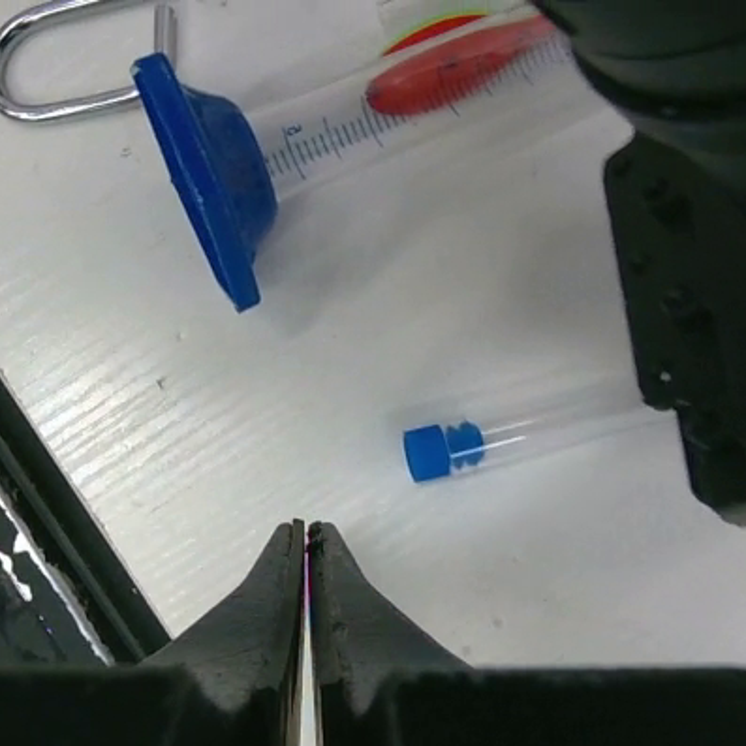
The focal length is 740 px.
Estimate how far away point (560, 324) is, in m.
0.179
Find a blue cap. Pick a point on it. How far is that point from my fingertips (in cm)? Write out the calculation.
Where the fingertips would meet: at (306, 536), depth ~ 14.9 cm
Blue cap: at (435, 450), depth ~ 17.3 cm
Forward = object depth - fingertip depth = 17.3 - 14.9 = 2.4 cm
Right of the fingertips ~ 3.0 cm
Down from the fingertips ~ -1.8 cm
Total distance = sqrt(forward**2 + right**2 + down**2) = sqrt(2.4**2 + 3.0**2 + (-1.8)**2) = 4.2 cm
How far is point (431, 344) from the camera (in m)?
0.180
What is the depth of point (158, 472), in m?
0.181
